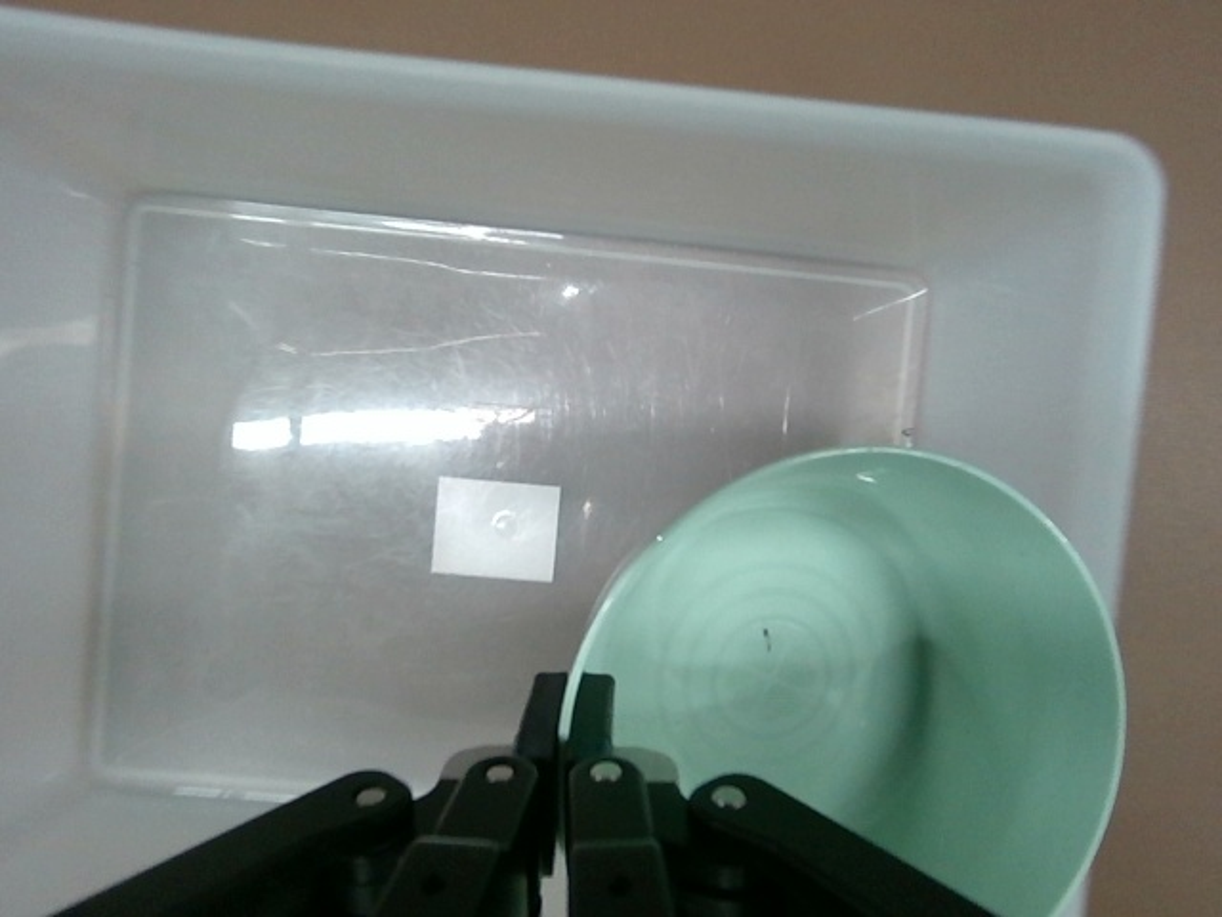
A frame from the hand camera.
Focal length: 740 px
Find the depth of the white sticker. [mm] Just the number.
274
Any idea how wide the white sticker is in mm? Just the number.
44
